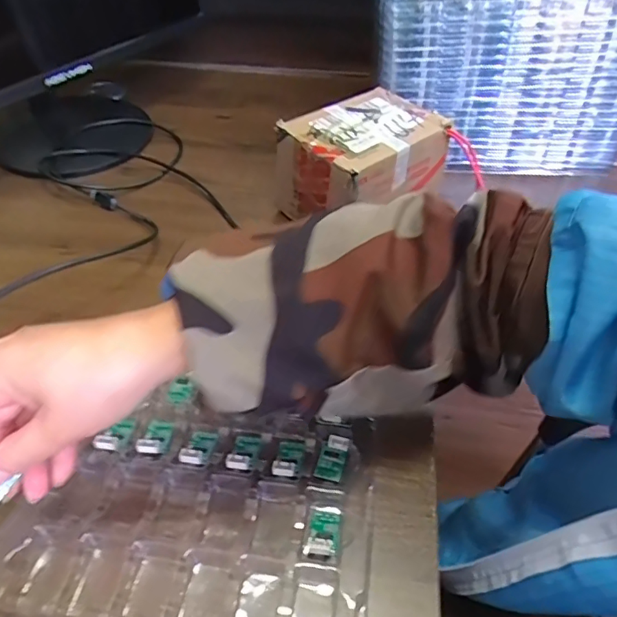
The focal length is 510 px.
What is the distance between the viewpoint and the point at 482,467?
1157mm

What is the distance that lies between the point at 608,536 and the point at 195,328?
0.658ft

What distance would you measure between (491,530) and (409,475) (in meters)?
0.093

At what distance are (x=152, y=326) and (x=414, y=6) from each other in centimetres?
43.4

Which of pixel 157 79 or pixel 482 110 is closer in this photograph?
pixel 482 110

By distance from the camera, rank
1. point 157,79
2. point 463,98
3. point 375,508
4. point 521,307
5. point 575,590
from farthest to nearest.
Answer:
1. point 157,79
2. point 463,98
3. point 375,508
4. point 521,307
5. point 575,590

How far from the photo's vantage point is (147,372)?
0.247 metres

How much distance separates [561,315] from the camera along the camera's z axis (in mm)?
236

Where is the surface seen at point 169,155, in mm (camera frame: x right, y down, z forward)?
(-170, -186, 624)

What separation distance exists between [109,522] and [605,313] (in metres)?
0.293

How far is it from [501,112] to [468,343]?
1.262 ft

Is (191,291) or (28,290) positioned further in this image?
(28,290)

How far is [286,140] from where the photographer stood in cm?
47.6

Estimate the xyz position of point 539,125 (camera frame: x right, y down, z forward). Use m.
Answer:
(0.258, -0.205, 0.575)

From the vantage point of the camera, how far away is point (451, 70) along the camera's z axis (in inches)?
21.02

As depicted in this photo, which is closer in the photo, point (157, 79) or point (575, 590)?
point (575, 590)

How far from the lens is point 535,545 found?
0.251 metres

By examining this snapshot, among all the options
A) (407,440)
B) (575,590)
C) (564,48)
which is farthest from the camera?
(564,48)

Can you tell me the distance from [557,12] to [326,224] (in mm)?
387

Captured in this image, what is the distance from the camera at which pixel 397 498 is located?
0.325 metres

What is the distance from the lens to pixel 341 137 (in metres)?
0.469

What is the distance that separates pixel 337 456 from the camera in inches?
13.40

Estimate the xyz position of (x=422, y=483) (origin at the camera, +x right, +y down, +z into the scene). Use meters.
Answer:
(0.074, 0.114, 0.334)
